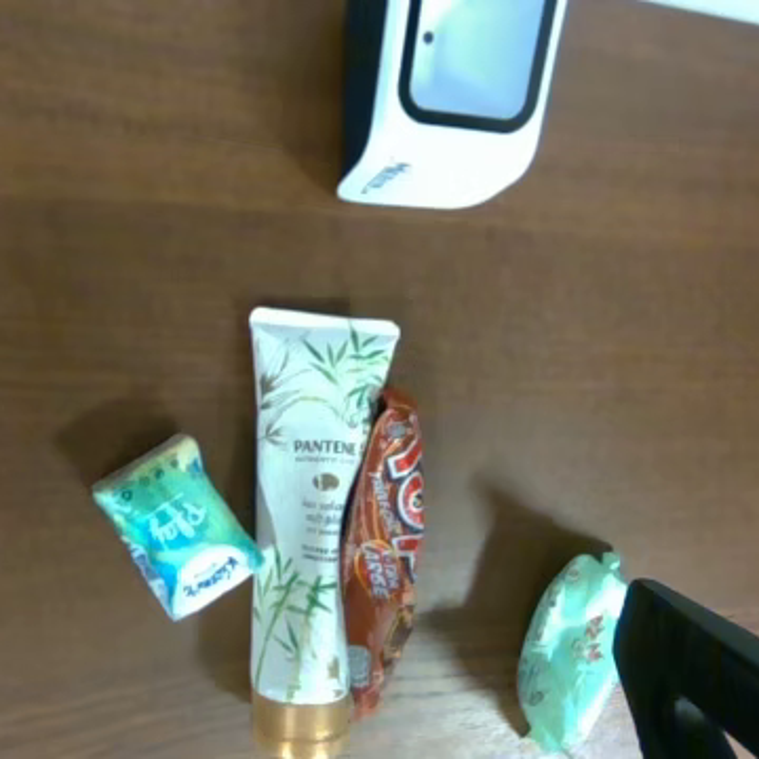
Question: Should the green packet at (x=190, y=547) be moved right or left so that it lands in the horizontal middle of the photo?
Answer: Right

Question: Is the green packet too wide for a 2.7 centimeters grip? True or false?
Answer: True

Question: In the picture, does the path from the tube to the green packet go down or up?
Answer: Down

Question: To bring the green packet to the tube, should the robot move it toward the left or the right side of the image?
Answer: Right

